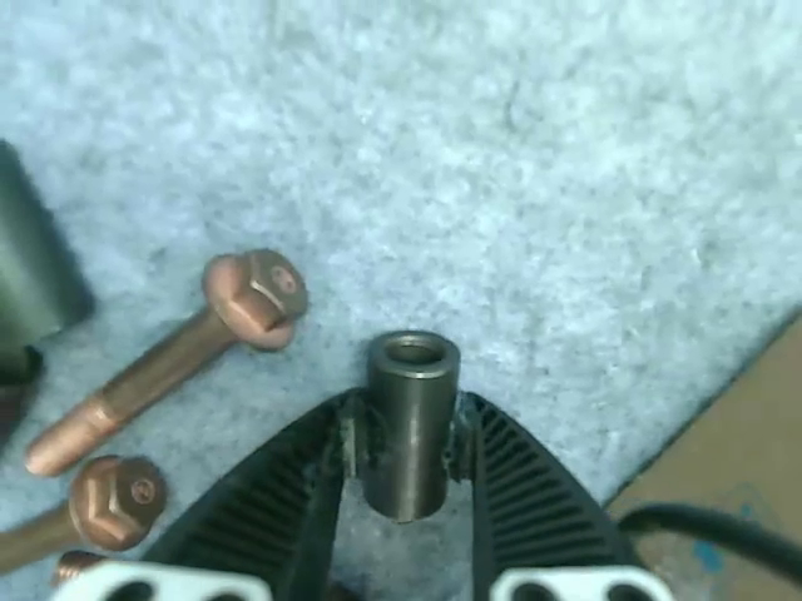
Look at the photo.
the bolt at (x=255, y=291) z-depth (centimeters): 9.7
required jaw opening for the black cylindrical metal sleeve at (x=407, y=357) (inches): 0.6
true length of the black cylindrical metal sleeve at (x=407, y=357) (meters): 0.039
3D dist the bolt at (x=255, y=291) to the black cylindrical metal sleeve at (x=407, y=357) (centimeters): 3.2
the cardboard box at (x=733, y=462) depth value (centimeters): 10.5
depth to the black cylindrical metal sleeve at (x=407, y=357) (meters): 0.111
